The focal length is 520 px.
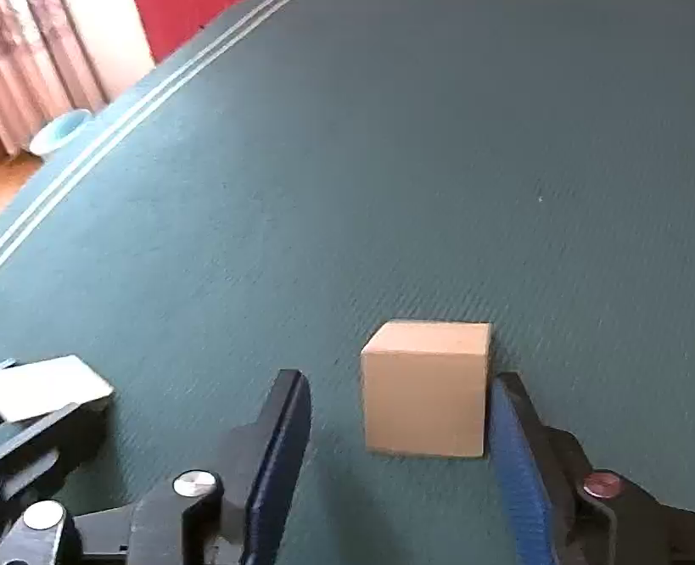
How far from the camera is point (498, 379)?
11.2cm

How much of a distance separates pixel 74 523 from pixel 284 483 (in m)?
0.041

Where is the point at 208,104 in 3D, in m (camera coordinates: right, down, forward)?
(-0.075, -0.092, 0.258)

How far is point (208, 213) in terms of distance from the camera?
202mm

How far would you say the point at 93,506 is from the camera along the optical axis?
134mm

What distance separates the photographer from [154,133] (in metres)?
0.254

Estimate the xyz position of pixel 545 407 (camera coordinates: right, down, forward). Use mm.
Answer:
(50, 33, 124)

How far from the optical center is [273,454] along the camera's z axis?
91mm

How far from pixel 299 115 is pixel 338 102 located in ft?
0.061

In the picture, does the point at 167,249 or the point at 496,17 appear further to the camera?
the point at 496,17

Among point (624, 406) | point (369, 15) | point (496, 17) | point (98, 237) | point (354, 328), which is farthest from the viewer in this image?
point (369, 15)

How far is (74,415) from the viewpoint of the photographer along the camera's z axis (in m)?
0.136

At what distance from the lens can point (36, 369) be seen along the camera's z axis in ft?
0.502

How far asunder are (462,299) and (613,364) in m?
0.048

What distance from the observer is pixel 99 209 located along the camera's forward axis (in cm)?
22.4

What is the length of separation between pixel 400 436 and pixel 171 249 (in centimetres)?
11.8

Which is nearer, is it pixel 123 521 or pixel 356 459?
pixel 123 521

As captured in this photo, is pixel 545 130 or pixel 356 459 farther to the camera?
pixel 545 130

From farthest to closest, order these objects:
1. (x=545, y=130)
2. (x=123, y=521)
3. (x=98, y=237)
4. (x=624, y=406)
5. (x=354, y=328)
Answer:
(x=98, y=237) → (x=545, y=130) → (x=354, y=328) → (x=624, y=406) → (x=123, y=521)

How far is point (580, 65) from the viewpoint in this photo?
8.23 inches

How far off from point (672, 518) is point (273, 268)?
14.0 centimetres

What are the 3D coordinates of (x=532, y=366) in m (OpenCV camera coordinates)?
(0.049, 0.023, 0.132)

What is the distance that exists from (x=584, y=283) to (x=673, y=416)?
0.160ft
